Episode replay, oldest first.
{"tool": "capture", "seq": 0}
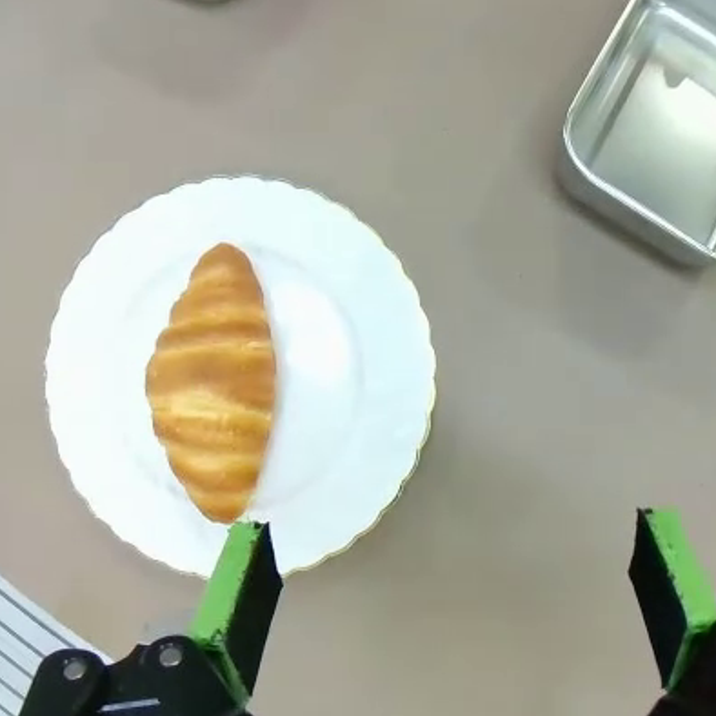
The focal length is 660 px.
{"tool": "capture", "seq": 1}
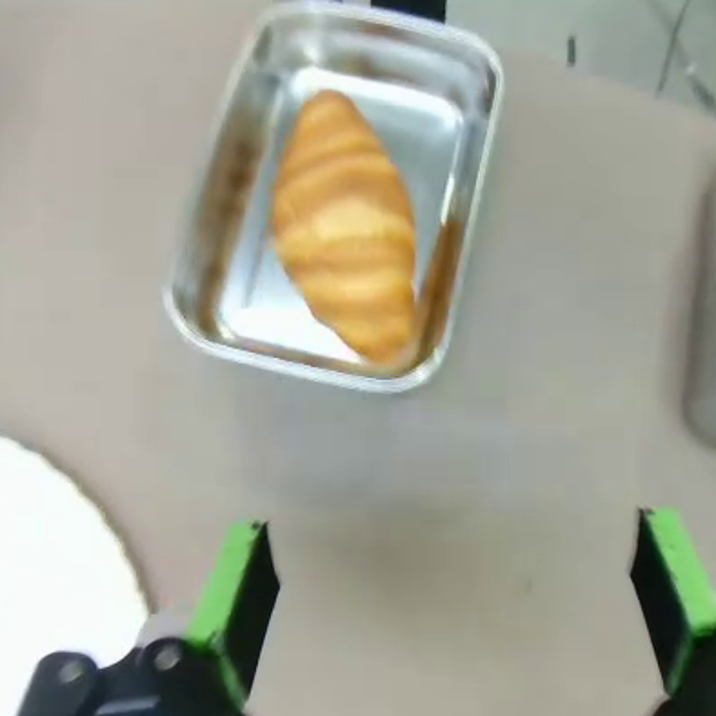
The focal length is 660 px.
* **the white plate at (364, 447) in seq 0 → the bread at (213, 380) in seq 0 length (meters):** 0.09
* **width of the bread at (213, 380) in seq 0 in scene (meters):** 0.07
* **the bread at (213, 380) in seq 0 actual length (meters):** 0.14
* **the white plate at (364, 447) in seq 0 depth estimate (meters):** 0.35
